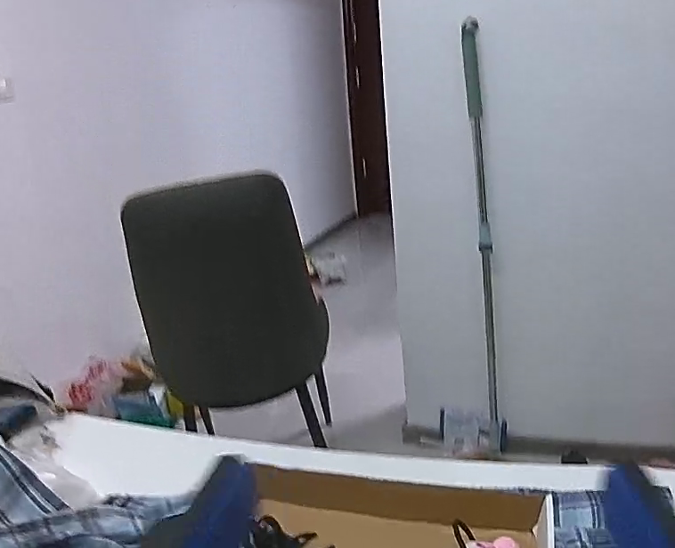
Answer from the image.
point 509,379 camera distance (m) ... 1.44
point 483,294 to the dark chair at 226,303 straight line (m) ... 0.66
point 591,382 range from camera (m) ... 1.34
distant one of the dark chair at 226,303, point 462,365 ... point 462,365
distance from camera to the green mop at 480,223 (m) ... 1.31
